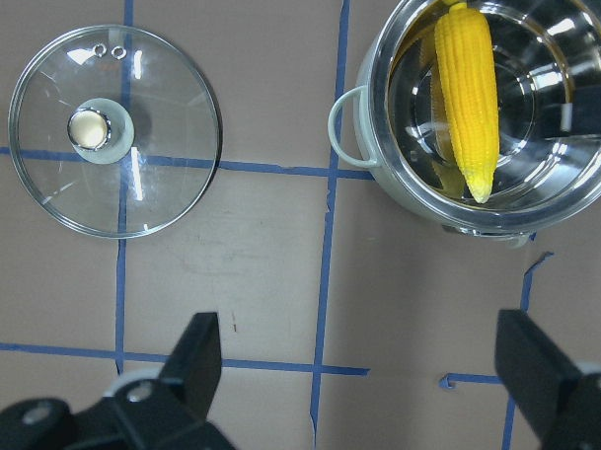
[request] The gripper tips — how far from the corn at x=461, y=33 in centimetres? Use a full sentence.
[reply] The separation between the fingertips and the corn at x=461, y=33 measures 35.5 cm.
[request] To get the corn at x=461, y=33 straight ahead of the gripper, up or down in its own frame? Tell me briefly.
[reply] You'd move up.
